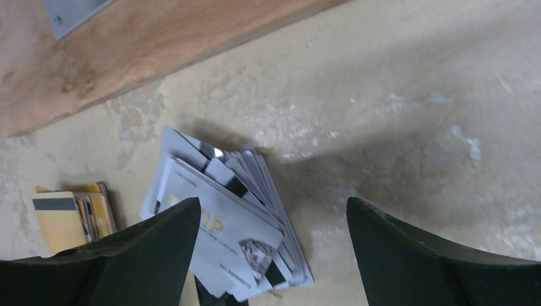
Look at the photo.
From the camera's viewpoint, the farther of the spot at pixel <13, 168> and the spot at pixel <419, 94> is the spot at pixel <13, 168>.
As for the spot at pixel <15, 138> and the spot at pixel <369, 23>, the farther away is the spot at pixel <15, 138>.
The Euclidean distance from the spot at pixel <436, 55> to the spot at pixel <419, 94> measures 1.9 cm.
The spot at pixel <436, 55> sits 13.1 cm from the camera.
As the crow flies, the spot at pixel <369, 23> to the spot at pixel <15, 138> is 42.7 cm.
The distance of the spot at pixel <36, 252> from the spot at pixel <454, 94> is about 51.5 cm.
